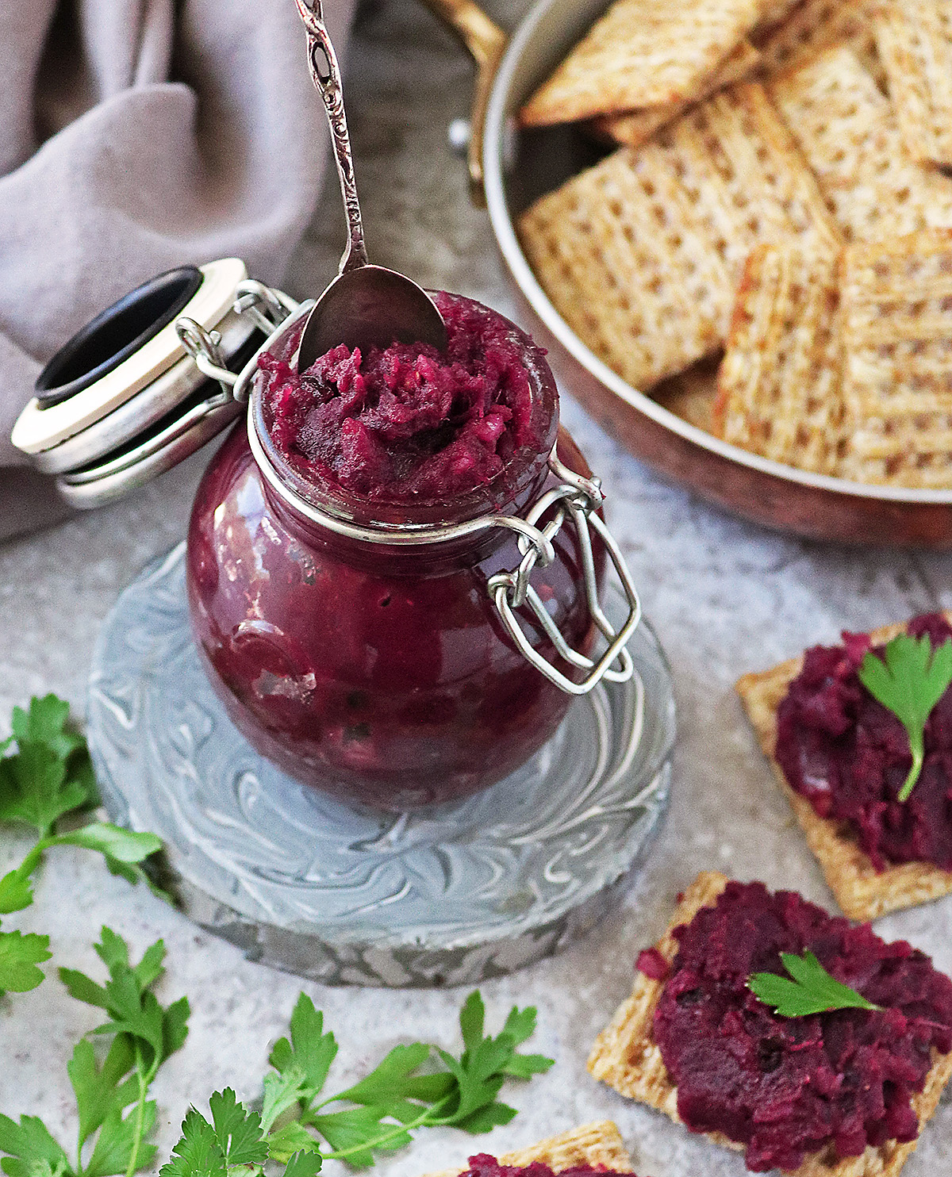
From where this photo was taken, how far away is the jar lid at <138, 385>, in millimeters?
around 282 millimeters

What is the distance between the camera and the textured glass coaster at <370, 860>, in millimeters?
around 323 millimeters

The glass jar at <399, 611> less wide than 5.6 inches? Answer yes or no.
yes

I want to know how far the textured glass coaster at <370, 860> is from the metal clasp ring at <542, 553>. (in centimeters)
around 8.1 centimeters

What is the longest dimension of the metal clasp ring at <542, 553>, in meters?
around 0.034 meters

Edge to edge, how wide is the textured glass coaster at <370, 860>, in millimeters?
around 91 millimeters

